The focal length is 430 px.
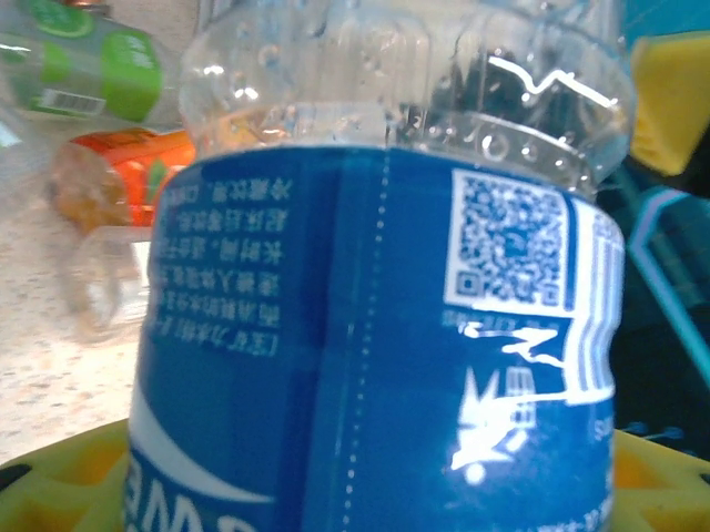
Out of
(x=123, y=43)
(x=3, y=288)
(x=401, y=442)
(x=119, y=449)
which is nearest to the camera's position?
(x=401, y=442)

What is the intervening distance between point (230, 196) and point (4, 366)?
8.95 inches

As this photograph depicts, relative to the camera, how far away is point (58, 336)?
23.2cm

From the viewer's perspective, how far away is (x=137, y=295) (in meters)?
0.216

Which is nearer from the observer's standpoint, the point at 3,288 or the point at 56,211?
the point at 3,288

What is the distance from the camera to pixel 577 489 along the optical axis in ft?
0.168

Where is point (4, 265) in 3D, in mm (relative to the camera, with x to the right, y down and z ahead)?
(-187, 0, 229)

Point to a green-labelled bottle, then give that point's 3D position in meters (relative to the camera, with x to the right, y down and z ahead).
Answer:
(94, 72), at (-0.161, -0.119, 0.264)

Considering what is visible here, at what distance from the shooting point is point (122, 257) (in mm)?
218

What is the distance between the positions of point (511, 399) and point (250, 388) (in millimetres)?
30

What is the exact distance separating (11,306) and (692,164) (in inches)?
13.27

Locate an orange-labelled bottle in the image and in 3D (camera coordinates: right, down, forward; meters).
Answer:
(111, 183), at (-0.132, -0.044, 0.232)

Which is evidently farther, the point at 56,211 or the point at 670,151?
the point at 56,211

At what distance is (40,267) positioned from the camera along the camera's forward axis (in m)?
0.241

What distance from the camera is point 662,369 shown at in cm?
59.0

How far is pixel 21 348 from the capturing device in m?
0.218

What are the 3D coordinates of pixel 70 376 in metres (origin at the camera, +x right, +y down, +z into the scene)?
(-0.152, 0.059, 0.228)

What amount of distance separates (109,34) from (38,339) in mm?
195

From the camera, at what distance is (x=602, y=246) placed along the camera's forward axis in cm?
5.9
